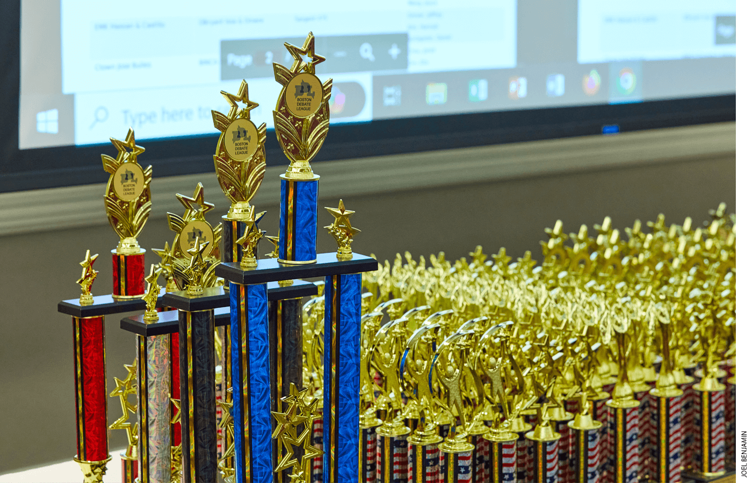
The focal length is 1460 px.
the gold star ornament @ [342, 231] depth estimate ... 216 centimeters
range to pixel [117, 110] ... 316 centimeters
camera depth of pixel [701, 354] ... 288 centimeters
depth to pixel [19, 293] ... 305 centimeters
